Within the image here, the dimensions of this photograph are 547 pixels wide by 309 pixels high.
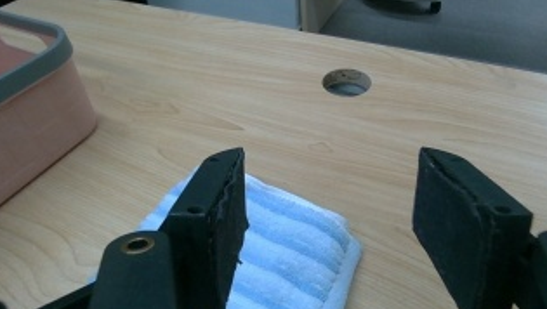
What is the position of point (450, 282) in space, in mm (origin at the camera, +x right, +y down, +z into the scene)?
(39, 28, 80)

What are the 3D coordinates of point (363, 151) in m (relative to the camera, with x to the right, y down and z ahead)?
(0.075, -0.002, 0.307)

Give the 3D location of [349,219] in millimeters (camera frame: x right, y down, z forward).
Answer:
(54, 46, 262)

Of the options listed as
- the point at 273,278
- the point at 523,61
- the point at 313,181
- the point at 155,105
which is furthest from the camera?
the point at 523,61

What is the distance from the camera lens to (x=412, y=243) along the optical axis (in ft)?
0.796

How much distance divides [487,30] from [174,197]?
1.690 metres

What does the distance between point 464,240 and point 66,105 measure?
325mm

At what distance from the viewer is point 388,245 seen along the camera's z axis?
24.4 centimetres

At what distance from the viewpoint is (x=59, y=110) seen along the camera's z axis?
0.315 metres

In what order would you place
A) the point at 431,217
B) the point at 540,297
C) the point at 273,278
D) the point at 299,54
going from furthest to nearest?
the point at 299,54
the point at 273,278
the point at 431,217
the point at 540,297

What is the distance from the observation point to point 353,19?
1.694 meters

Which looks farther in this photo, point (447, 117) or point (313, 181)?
point (447, 117)

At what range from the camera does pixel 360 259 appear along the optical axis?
0.239 m

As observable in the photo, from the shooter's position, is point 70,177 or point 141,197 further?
point 70,177

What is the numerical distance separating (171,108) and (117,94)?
0.223ft

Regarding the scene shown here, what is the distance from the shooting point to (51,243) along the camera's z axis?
27.4 centimetres

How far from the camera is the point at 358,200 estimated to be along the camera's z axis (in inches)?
10.71

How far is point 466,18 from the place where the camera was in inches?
63.77

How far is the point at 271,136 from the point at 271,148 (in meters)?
0.016

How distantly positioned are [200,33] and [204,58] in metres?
0.060

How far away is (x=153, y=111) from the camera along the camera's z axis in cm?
37.2

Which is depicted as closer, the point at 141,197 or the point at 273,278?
the point at 273,278

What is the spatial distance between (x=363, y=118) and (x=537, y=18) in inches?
68.44
